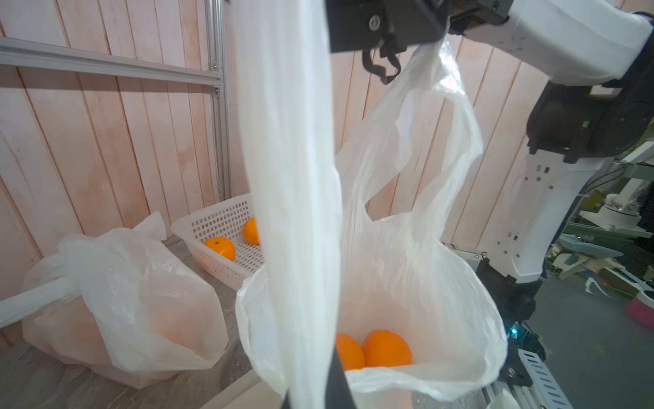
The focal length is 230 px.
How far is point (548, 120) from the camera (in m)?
0.30
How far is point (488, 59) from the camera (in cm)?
56.0
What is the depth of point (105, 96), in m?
0.43
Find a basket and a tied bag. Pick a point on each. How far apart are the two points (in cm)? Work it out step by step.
Basket: pixel (212, 224), depth ≈ 54.3 cm
Tied bag: pixel (123, 293), depth ≈ 24.7 cm
Offset across the image ≈ 6.8 cm
Depth offset = 54.3 - 24.7 = 29.6 cm
Straight-line distance = √(offset across the image² + depth offset²) = √(6.8² + 29.6²) = 30.4 cm
